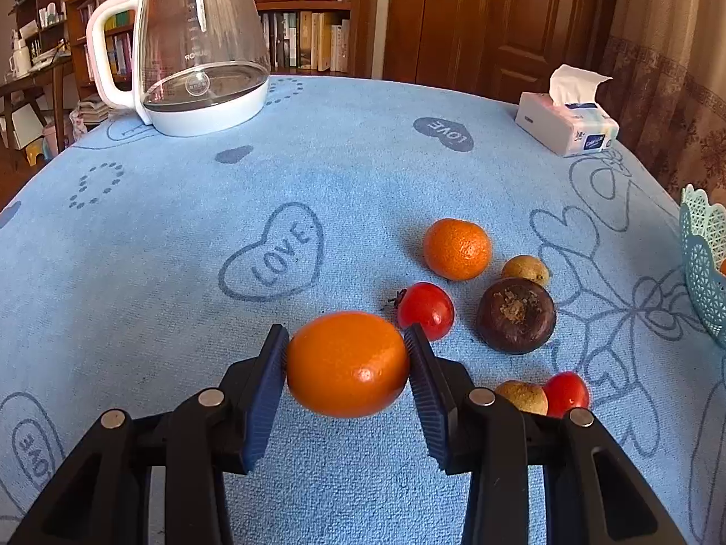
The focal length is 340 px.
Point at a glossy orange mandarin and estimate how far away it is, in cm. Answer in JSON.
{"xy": [348, 360], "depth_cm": 9.6}
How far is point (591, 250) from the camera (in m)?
0.22
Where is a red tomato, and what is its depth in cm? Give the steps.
Location: (422, 303)
Edges: (397, 297), (453, 322)
Apparent span = √((453 - 397)² + (322 - 297)²) = 61 px
Real span ≈ 3.0 cm
Depth = focal length · real span / apparent span = 340 · 3.0 / 61 = 16.7 cm
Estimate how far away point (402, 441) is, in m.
0.13
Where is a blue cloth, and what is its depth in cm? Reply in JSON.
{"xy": [134, 270], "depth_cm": 18.1}
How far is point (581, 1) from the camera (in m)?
0.75
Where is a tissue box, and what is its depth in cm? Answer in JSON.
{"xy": [582, 129], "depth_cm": 30.8}
